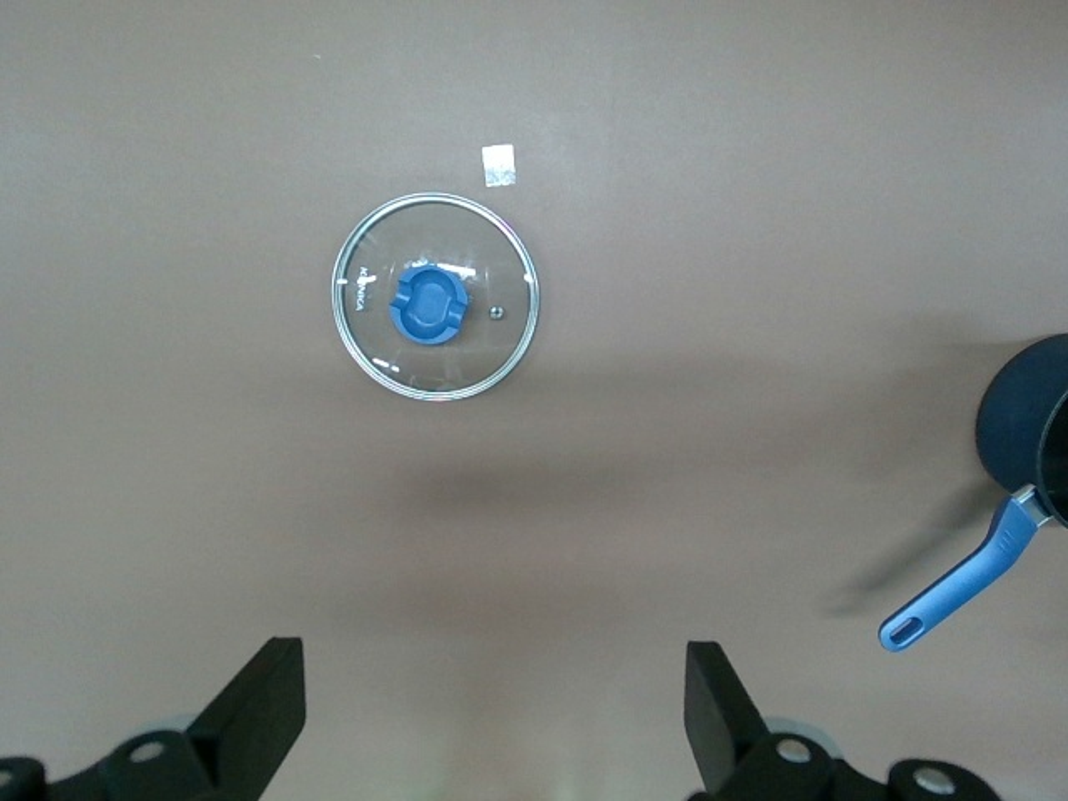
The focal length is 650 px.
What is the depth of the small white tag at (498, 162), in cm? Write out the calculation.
True size ≈ 3.2 cm
Opposite edges: (497, 145), (501, 186)
Size in the image = √((501 − 497)² + (186 − 145)²) = 41 px
Distance = focal length × true size ÷ size in the image = 650 × 3.2 ÷ 41 = 50.7 cm
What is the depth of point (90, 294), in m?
0.538
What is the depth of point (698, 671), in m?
0.137
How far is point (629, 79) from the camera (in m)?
0.506
